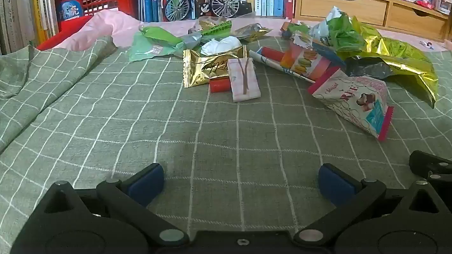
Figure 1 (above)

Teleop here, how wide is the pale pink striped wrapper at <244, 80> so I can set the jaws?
Around 2.5 cm.
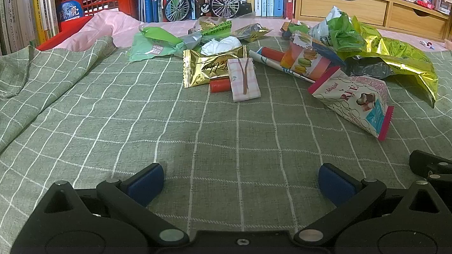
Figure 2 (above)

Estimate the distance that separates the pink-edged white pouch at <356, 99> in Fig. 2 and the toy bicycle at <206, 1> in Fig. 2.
Around 42.6 cm.
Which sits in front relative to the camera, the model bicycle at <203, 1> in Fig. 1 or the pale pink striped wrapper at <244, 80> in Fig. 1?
The pale pink striped wrapper.
